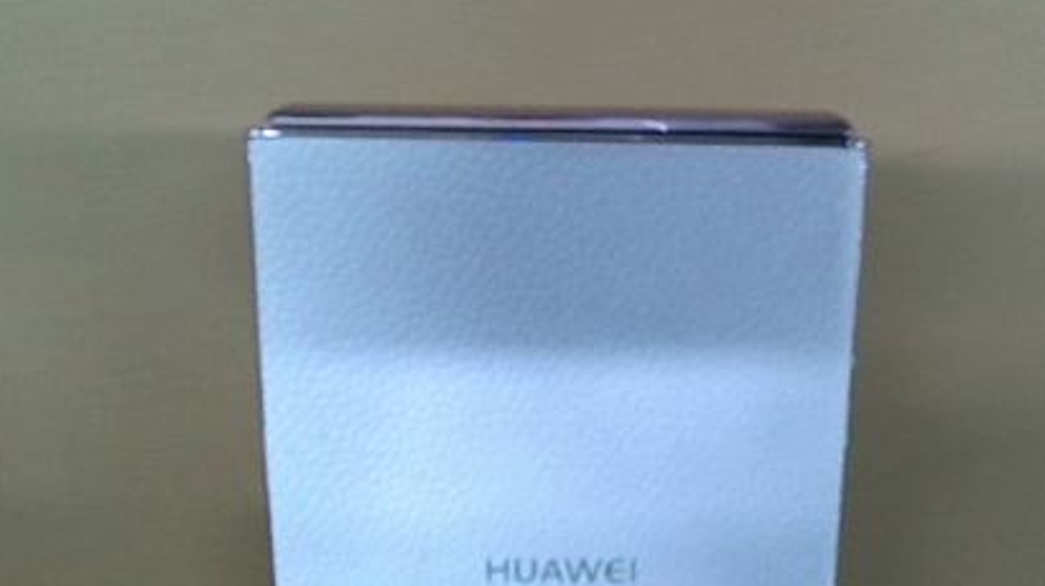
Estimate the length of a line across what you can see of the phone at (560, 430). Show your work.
True size ≈ 7.7 cm
Edge pixels: (266, 430), (844, 430)
Size in pixels = 844 - 266 = 578 px
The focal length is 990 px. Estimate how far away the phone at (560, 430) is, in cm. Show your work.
Distance = focal length · true size / size in pixels = 990 · 7.7 / 578 = 13.2 cm
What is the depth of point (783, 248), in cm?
12.8
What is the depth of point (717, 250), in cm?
12.8
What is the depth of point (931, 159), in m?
0.209
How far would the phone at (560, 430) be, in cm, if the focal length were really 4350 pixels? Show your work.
Distance = focal length · true size / size in pixels = 4350 · 7.7 / 578 = 57.9 cm
